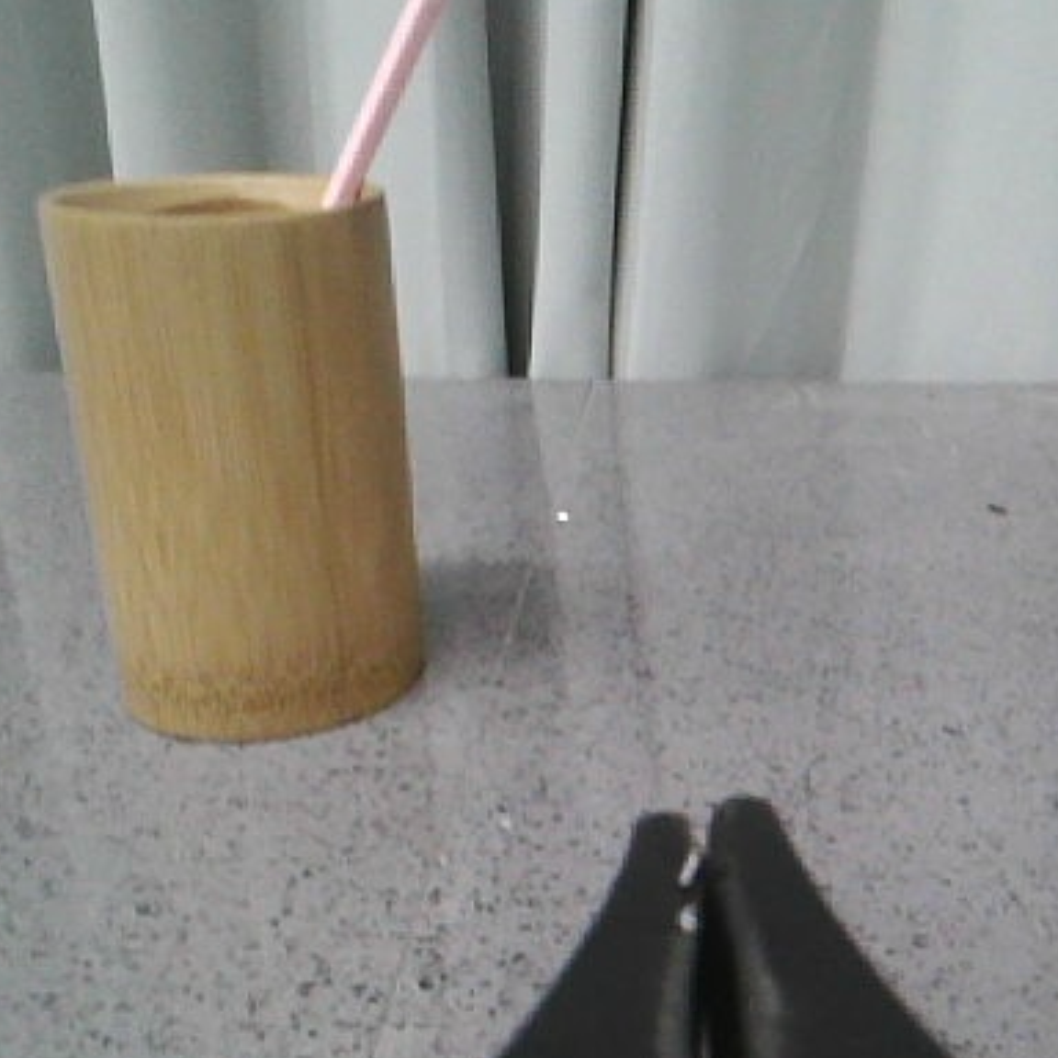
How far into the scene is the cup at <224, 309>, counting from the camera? The depth is 29.9 cm.
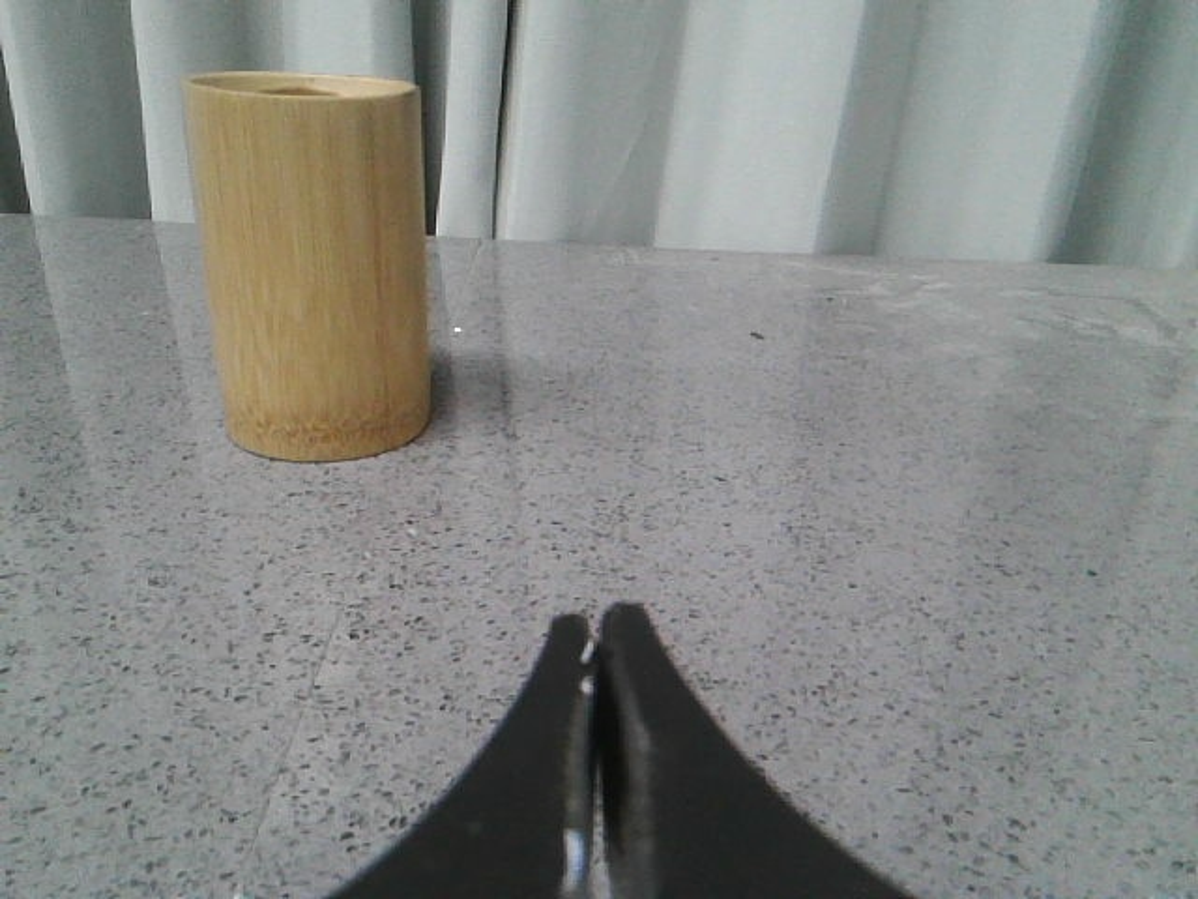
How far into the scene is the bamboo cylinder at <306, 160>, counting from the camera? The depth is 29.3 cm.
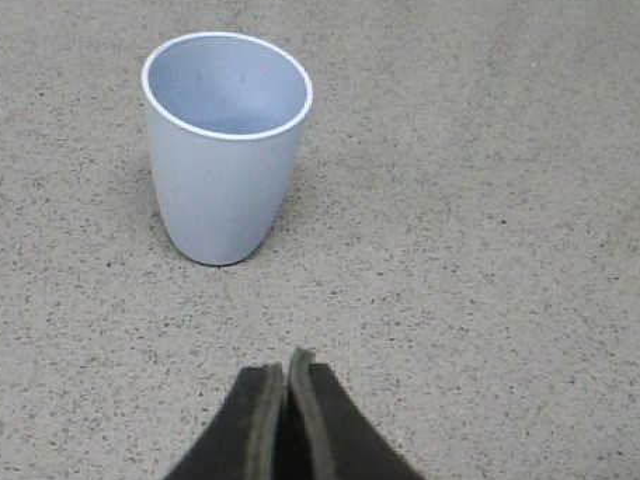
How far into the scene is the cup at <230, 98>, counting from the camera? The depth is 36.2 cm.
